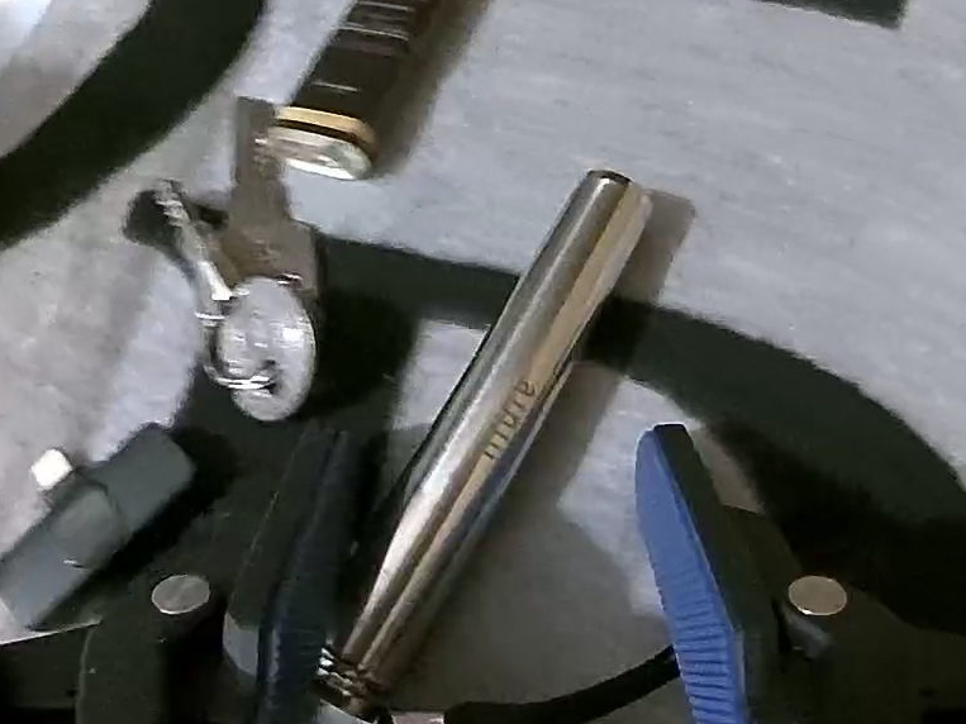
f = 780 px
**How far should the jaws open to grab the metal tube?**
Somewhere near 0.014 meters.

